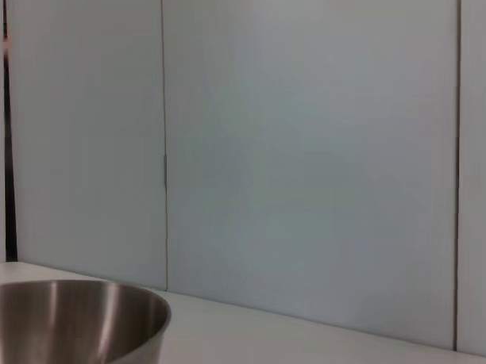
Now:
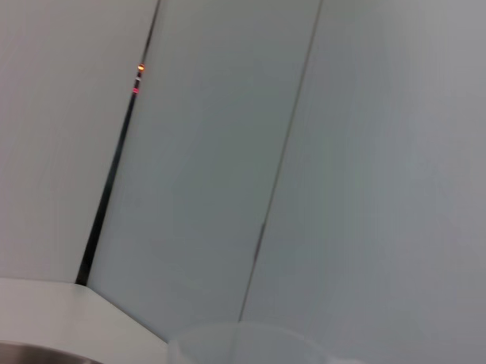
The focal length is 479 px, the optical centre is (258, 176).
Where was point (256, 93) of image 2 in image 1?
[123, 43]
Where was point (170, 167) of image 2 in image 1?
[64, 131]
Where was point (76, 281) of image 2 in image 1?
[7, 260]
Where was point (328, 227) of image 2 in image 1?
[217, 140]
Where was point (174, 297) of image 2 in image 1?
[105, 241]
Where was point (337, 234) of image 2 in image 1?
[225, 143]
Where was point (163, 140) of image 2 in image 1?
[48, 108]
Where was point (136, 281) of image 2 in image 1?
[66, 240]
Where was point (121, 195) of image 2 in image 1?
[23, 170]
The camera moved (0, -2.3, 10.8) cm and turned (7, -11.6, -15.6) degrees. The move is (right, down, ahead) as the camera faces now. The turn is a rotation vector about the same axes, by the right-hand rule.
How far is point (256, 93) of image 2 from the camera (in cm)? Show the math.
Same point in image 1: (123, 43)
Lens distortion: small
With the camera's turn undone = (123, 43) rotated by (-7, 11.6, 15.6) degrees = (255, 90)
Shift in y = 90 − 93 = -3 px, too small to triangulate
Estimated depth ≈ 64.3 cm
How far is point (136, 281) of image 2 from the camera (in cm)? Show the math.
Same point in image 1: (66, 240)
Lens distortion: small
With the camera's turn undone = (66, 240) rotated by (-7, 11.6, 15.6) degrees = (151, 255)
Shift in y = 255 − 281 = -26 px
Pixels from centre = 255 − 176 = 79 px
Depth = (focal length × move down − pixels from centre × move ahead) ÷ shift = (479 × (-2.3) − 79 × 10.8) ÷ (-26) = (-1101.7 − 853.2) ÷ (-26) = -1954.9 ÷ (-26) = 75.2 cm
